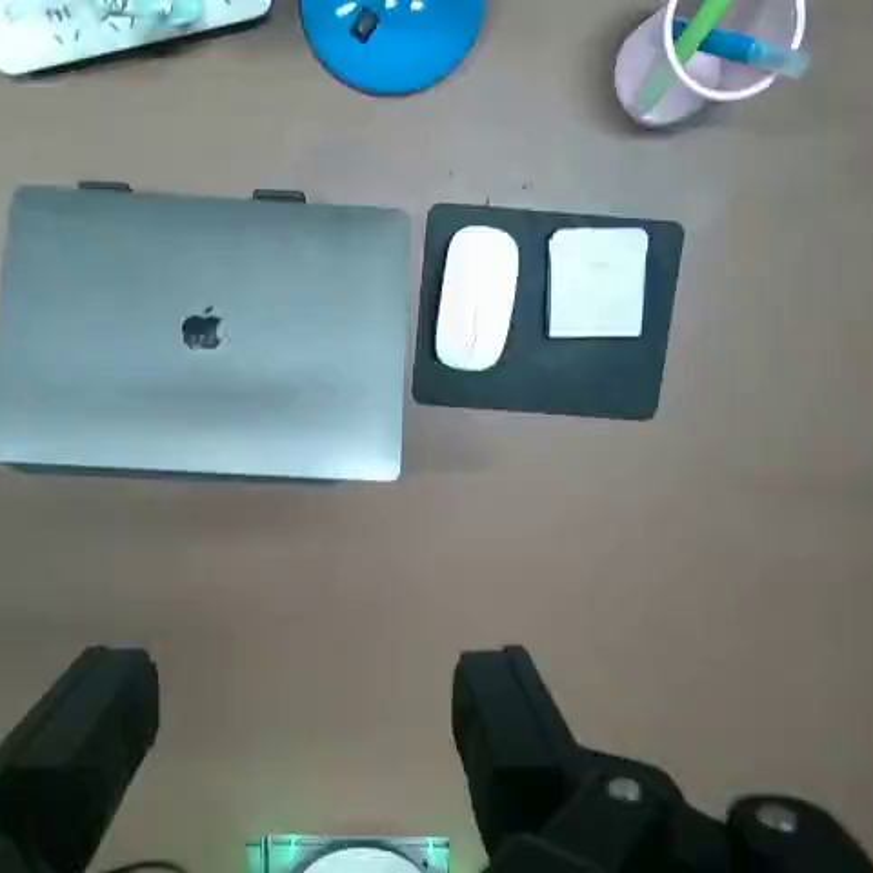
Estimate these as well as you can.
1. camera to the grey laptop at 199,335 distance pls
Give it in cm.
52.0 cm
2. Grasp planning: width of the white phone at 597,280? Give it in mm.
77 mm
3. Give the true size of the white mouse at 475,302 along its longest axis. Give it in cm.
11.2 cm
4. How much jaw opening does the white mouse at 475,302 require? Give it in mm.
57 mm
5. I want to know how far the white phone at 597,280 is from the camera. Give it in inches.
22.0 in
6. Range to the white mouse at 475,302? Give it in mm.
554 mm
